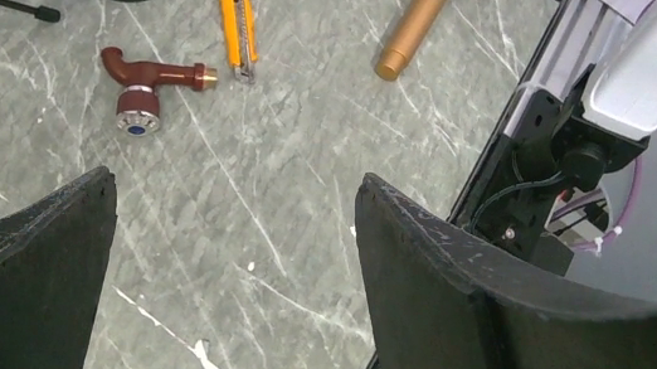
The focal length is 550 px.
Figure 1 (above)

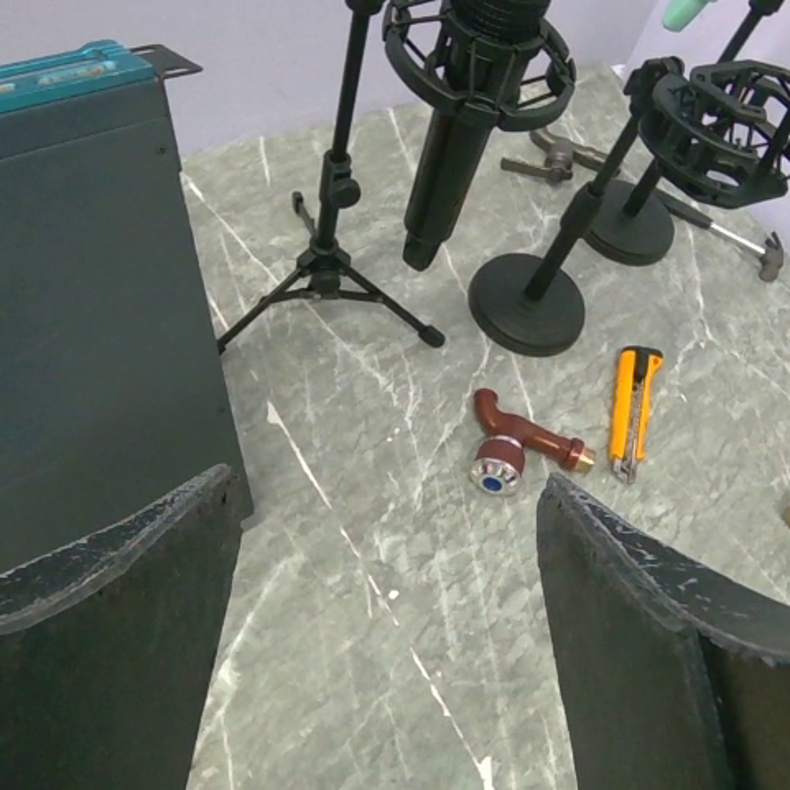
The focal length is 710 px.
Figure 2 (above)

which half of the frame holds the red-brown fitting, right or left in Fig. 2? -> right
